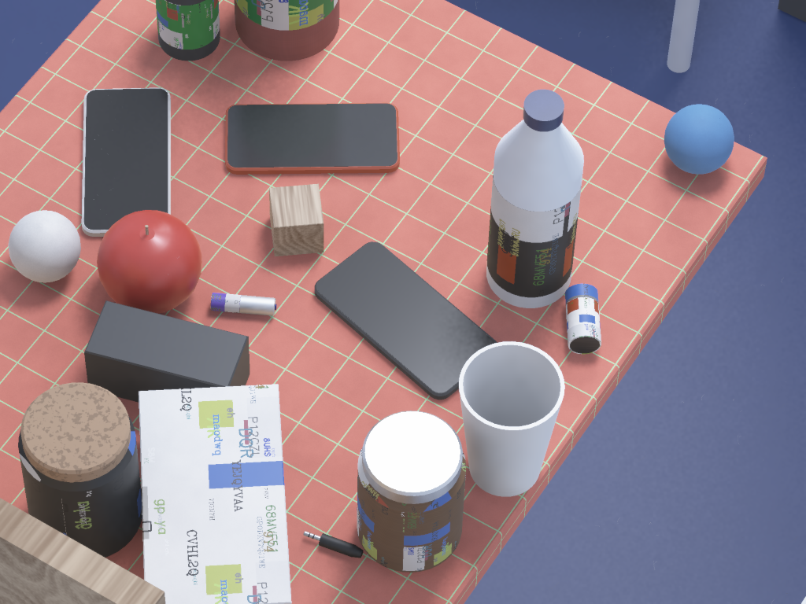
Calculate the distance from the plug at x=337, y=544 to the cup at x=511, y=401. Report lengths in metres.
0.17 m
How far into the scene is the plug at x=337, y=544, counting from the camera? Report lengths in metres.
2.32 m
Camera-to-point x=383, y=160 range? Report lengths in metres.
2.52 m
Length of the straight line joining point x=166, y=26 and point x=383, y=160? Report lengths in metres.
0.21 m
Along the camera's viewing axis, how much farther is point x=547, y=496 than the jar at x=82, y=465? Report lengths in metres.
1.18 m
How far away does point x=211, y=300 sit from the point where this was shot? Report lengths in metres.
2.44 m
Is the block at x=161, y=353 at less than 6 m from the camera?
Yes
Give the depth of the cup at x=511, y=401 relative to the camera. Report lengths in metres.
2.35 m
